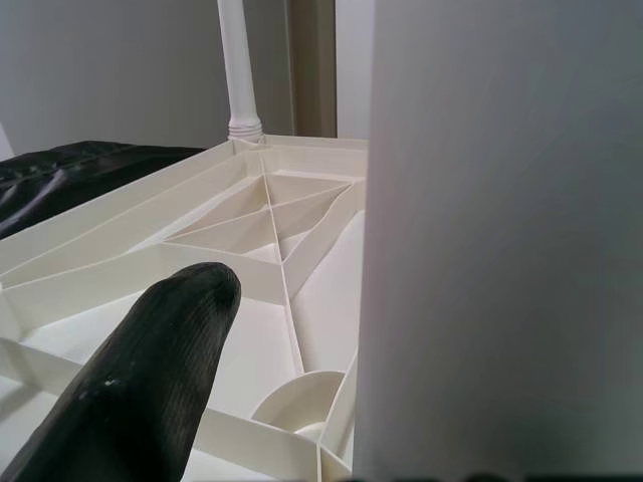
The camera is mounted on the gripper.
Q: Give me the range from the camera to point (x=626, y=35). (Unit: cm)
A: 4.2 centimetres
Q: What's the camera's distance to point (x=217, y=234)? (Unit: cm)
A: 33.1 centimetres
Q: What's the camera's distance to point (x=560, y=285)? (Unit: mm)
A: 53 millimetres
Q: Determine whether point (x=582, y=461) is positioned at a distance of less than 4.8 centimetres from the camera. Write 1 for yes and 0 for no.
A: 0
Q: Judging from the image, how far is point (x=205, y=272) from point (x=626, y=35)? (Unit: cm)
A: 7.8 centimetres
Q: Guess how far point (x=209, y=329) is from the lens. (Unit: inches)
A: 3.1 inches
